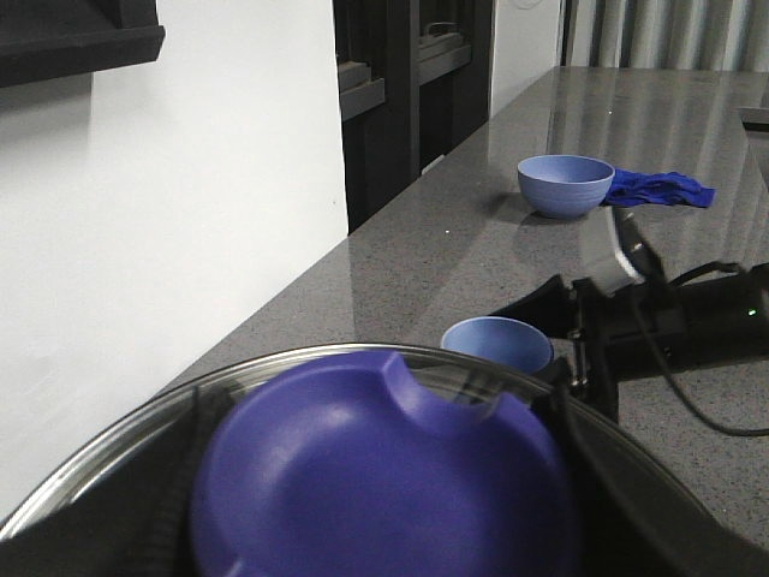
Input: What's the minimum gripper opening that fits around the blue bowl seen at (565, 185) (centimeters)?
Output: about 12.8 cm
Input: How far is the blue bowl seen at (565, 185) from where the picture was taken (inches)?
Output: about 34.5 in
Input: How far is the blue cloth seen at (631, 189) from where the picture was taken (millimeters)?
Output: about 989 mm
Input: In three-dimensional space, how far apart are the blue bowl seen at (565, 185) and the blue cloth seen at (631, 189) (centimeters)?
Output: about 18.2 cm
